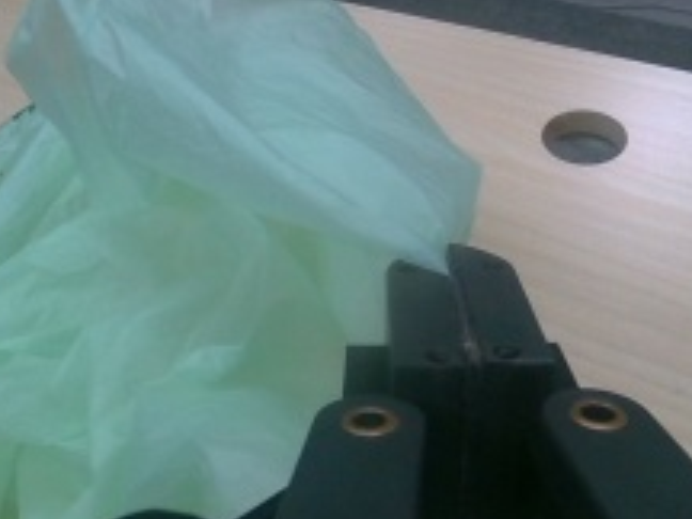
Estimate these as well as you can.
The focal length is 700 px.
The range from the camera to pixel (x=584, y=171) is 39.5 centimetres.
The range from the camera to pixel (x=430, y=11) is 168.8 centimetres.
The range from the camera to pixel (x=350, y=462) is 6.4 centimetres.
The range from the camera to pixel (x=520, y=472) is 7.9 centimetres.
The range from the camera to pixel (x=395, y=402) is 7.3 centimetres.
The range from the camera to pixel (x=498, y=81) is 45.9 centimetres.
